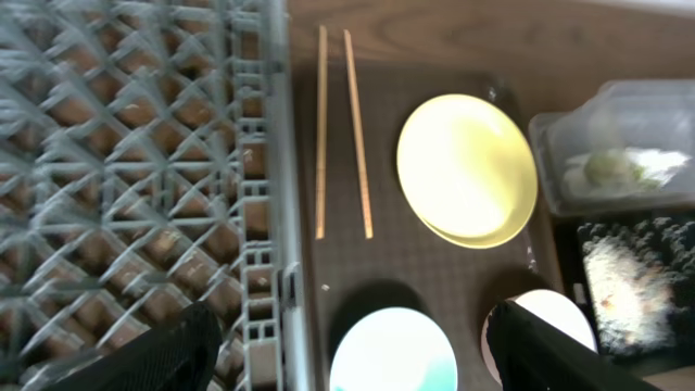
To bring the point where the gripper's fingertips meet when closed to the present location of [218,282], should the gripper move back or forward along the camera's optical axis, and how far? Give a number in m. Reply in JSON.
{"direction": "forward", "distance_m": 0.232}

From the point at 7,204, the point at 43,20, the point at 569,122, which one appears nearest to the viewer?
the point at 7,204

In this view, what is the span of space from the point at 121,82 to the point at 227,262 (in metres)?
0.205

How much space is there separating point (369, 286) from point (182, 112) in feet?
0.853

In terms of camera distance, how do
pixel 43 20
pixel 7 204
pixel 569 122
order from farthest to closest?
1. pixel 569 122
2. pixel 43 20
3. pixel 7 204

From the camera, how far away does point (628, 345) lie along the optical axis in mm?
434

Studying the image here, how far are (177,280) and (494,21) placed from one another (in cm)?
52.3

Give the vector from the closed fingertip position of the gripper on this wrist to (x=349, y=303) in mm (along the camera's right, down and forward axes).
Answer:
(0, 76, 264)

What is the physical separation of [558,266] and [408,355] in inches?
8.79

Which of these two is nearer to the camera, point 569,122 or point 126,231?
point 126,231

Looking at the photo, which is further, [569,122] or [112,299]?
[569,122]

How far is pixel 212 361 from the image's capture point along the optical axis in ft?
0.309

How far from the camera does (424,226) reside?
1.311 ft

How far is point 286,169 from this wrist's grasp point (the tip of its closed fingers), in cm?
19.4

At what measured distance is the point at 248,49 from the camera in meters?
0.387

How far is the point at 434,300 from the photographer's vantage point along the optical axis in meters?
0.384

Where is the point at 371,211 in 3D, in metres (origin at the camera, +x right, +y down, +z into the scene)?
(0.024, 0.017, 0.387)

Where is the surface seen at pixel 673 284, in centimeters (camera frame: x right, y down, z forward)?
(43.8, 11.9, 47.3)

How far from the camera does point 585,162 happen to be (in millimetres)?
429

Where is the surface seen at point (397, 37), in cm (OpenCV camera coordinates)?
(6.1, -20.4, 45.1)

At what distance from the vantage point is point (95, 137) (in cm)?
32.6

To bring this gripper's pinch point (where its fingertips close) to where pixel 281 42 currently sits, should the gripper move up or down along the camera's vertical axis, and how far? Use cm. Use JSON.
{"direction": "up", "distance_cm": 16.4}

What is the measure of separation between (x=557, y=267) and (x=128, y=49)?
539 millimetres

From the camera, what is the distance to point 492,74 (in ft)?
1.564

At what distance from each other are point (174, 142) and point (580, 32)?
23.63 inches

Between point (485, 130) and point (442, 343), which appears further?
point (485, 130)

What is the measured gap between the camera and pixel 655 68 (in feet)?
1.861
